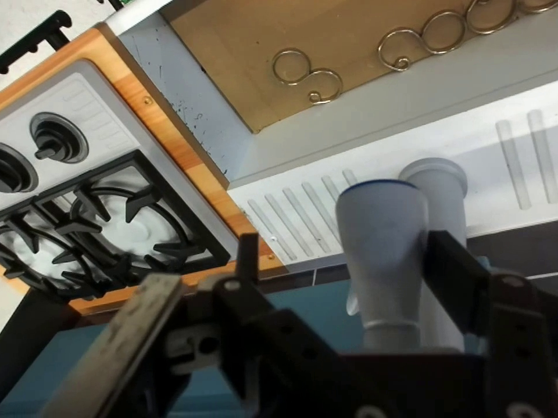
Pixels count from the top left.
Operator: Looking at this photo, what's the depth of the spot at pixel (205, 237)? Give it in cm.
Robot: 39.9
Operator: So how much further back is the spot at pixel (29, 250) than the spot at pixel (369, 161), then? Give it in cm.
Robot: 14.3
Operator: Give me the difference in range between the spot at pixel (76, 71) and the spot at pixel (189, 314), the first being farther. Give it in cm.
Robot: 20.3
